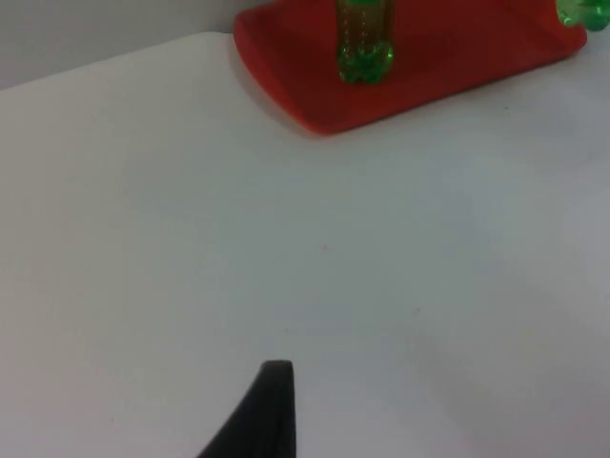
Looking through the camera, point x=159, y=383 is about 43.6 cm away.
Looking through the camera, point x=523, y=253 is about 49.5 cm away.
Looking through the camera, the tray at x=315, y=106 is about 62.4 cm away.
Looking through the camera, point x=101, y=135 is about 62.3 cm away.
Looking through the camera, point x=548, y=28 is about 69.6 cm away.
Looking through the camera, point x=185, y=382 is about 43.5 cm away.
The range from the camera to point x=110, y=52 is 69.9 cm.
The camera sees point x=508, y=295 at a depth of 47.0 cm.
